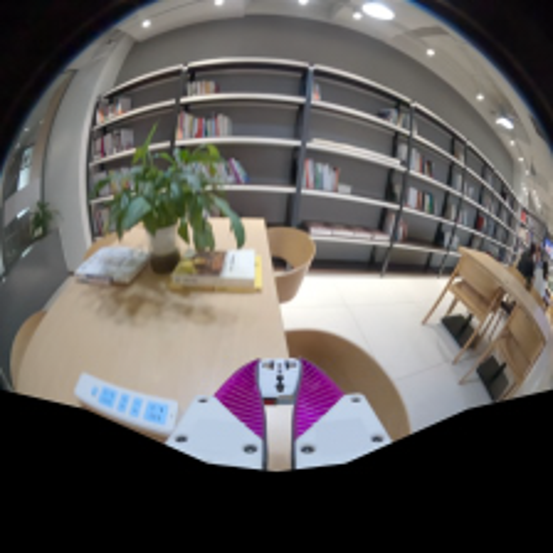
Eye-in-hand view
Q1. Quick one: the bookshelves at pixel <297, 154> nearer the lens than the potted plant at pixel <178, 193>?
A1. Nope.

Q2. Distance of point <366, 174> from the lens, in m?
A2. Point <366, 174> sits about 1.947 m away.

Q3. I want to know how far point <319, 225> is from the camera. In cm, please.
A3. Somewhere near 202.9 cm.

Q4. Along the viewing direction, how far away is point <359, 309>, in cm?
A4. Maybe 172.4 cm.

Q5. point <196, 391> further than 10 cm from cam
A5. Yep.

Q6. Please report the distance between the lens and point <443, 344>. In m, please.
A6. Roughly 1.330 m from the viewpoint.

